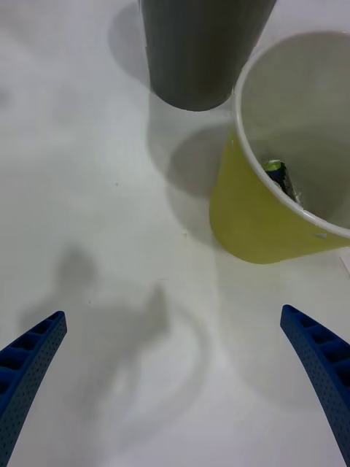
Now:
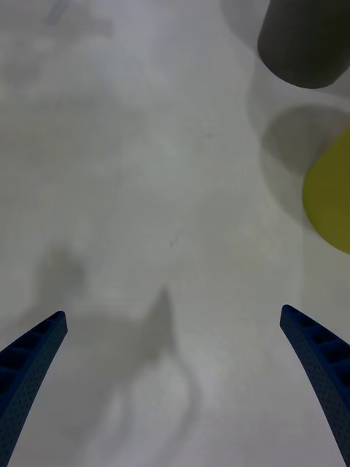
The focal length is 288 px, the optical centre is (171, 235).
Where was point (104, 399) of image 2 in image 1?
[60, 444]
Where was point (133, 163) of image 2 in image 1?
[50, 229]
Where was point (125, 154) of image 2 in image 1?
[41, 222]
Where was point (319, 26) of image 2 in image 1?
[187, 66]
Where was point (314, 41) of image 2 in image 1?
[189, 77]
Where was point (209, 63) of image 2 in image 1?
[106, 109]
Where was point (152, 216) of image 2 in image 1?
[75, 274]
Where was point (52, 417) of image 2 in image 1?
out of view
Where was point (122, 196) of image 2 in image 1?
[45, 263]
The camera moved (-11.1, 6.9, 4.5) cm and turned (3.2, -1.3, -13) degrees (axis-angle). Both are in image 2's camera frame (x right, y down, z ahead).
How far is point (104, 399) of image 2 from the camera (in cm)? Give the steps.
In image 1: (60, 444)
Lens distortion: too large to triangulate
Depth by eye ≈ 27.7 cm
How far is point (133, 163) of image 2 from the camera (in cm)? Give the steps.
In image 1: (50, 229)
Lens distortion: small
Corrected for the turn = (50, 229) rotated by (-3.2, 1.3, 13) degrees = (60, 219)
Shift in x = 60 − 133 = -73 px
Pixels from centre = 60 − 171 = -111 px
Depth = (focal length × move right − pixels from centre × move ahead) ÷ shift = (288 × (-11.1) − (-111) × 4.5) ÷ (-73) = (-3196.8 − (-499.5)) ÷ (-73) = -2697.3 ÷ (-73) = 36.9 cm
